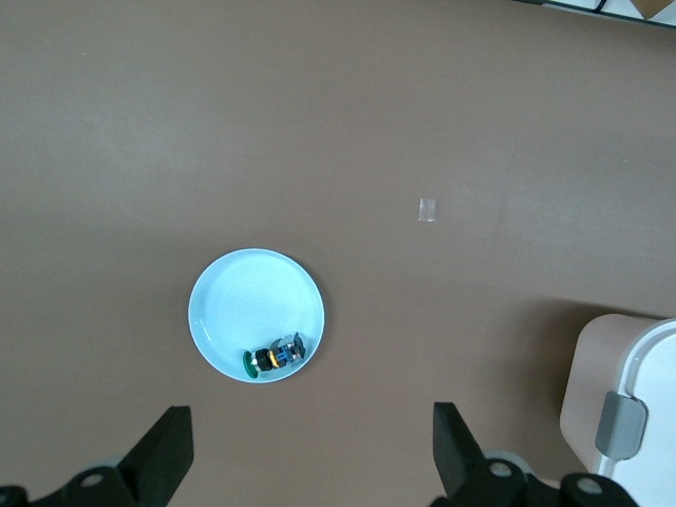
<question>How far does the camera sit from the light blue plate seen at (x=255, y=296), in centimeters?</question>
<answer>Measured from the camera, the light blue plate seen at (x=255, y=296) is 56.1 centimeters away.</answer>
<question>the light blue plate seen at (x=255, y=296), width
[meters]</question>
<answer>From the image, the width of the light blue plate seen at (x=255, y=296) is estimated at 0.184 meters.</answer>
